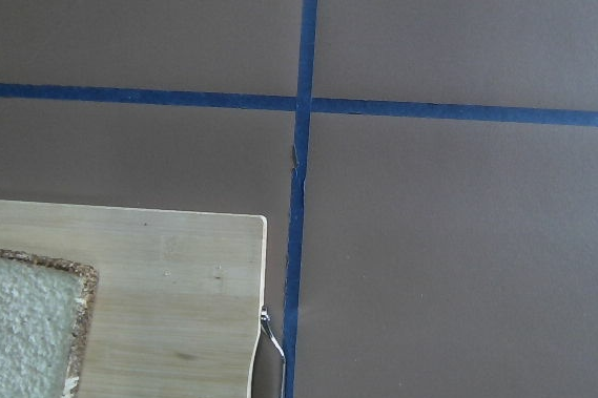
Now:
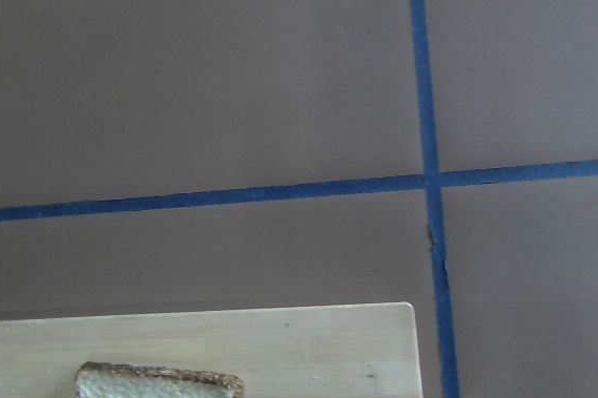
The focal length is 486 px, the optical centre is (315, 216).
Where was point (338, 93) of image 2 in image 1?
[224, 3]
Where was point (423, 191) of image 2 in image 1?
[293, 114]
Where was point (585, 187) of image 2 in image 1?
[440, 129]
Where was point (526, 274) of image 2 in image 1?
[373, 202]
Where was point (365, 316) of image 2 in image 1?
[219, 224]
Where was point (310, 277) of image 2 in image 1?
[176, 183]
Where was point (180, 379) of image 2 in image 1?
[34, 263]
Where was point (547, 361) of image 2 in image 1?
[379, 282]
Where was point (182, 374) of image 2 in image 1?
[38, 259]
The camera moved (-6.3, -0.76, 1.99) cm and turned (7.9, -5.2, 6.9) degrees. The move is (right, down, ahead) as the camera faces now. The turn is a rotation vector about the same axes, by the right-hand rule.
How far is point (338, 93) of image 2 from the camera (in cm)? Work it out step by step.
In image 1: (224, 3)
Lens distortion: small
Corrected for the turn = (224, 3) rotated by (-7.9, 5.2, -6.9) degrees = (253, 90)
Disparity in x = 253 - 338 = -85 px
Pixels from centre = 253 - 315 = -62 px
Depth = (focal length * move right - pixels from centre * move ahead) / disparity = (486 * (-6.3) - (-62) * 1.99) / (-85) = (-3061.8 - (-123.38)) / (-85) = -2938.42 / (-85) = 34.6 cm
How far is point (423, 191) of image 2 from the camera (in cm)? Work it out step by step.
In image 1: (293, 114)
Lens distortion: small
Corrected for the turn = (293, 114) rotated by (-7.9, 5.2, -6.9) degrees = (329, 183)
Disparity in x = 329 - 423 = -94 px
Pixels from centre = 329 - 315 = 14 px
Depth = (focal length * move right - pixels from centre * move ahead) / disparity = (486 * (-6.3) - 14 * 1.99) / (-94) = (-3061.8 - 27.86) / (-94) = -3089.66 / (-94) = 32.9 cm
